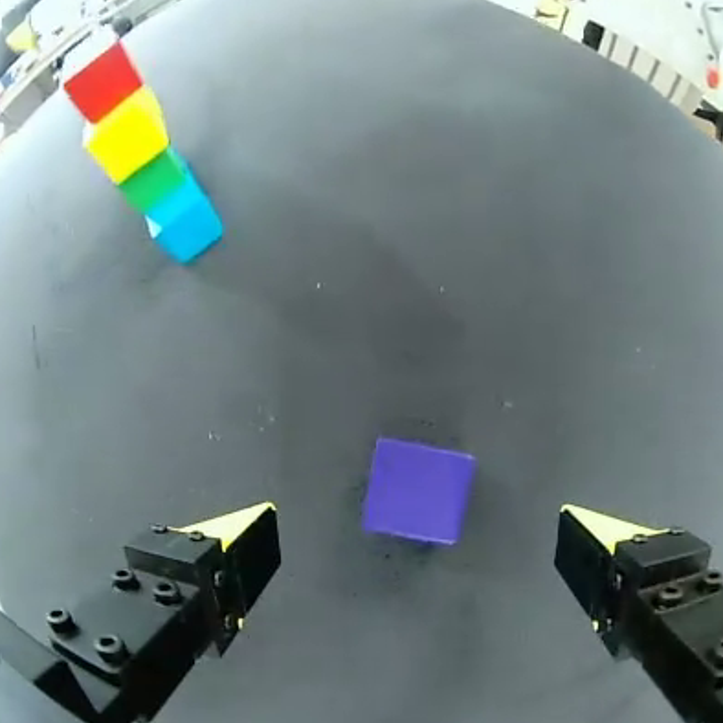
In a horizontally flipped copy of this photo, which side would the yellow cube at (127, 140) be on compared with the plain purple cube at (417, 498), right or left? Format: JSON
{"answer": "right"}

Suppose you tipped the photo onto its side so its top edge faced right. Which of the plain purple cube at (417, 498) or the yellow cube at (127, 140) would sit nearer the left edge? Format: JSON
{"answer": "the plain purple cube"}

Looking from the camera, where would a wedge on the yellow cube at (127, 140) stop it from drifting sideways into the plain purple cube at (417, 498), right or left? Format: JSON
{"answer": "right"}

